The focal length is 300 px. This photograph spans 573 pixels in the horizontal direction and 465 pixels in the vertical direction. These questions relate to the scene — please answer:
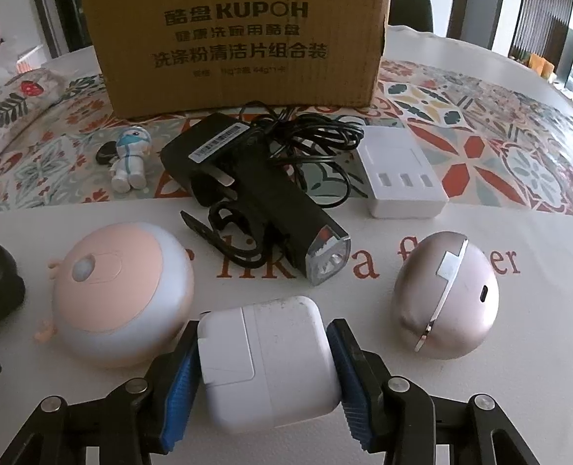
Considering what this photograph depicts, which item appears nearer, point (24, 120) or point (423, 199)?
point (423, 199)

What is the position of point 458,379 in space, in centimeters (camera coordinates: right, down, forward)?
(8.1, 6.6, 11.1)

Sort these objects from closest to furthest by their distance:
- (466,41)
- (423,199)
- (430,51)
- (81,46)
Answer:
(423,199)
(430,51)
(81,46)
(466,41)

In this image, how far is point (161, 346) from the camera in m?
0.104

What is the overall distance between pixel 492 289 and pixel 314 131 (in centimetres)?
12.2

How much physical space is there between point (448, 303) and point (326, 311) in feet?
0.179

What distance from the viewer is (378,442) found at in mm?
61

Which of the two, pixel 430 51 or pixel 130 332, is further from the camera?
pixel 430 51

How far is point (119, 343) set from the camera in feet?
0.307

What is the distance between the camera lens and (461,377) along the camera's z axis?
0.111 meters

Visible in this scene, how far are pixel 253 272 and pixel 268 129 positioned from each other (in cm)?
8.6

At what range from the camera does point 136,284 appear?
104 mm

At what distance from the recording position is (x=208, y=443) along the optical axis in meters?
0.095

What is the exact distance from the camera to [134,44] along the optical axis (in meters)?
0.182

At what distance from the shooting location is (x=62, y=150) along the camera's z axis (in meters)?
0.221

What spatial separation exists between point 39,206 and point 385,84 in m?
0.350

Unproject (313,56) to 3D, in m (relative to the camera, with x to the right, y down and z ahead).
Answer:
(0.023, -0.135, 0.204)

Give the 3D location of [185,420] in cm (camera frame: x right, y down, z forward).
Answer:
(-3.1, 5.9, 7.8)

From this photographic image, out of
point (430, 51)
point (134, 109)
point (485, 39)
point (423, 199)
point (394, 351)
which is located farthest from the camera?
point (485, 39)

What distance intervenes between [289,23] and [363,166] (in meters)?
0.120

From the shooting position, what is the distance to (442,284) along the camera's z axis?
0.357 ft

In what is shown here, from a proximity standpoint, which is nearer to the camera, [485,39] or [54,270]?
[54,270]

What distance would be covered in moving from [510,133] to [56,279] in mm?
410
